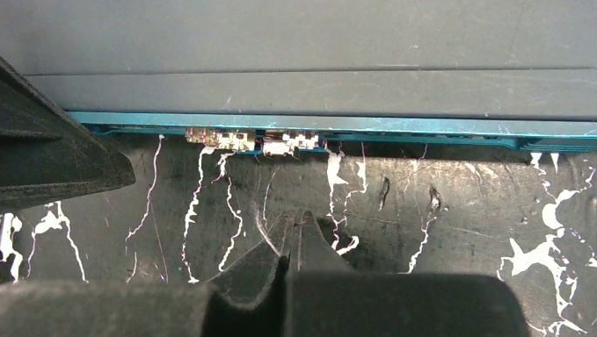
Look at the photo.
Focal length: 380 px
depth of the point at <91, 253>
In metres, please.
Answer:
0.212
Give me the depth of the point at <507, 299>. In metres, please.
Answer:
0.032
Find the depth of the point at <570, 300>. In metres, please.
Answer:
0.143
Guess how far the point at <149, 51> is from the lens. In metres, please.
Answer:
0.157
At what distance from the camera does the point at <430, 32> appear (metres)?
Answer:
0.125
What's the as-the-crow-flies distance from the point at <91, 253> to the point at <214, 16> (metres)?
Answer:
0.147
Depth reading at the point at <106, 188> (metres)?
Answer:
0.170
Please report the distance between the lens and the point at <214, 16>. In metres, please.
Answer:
0.150
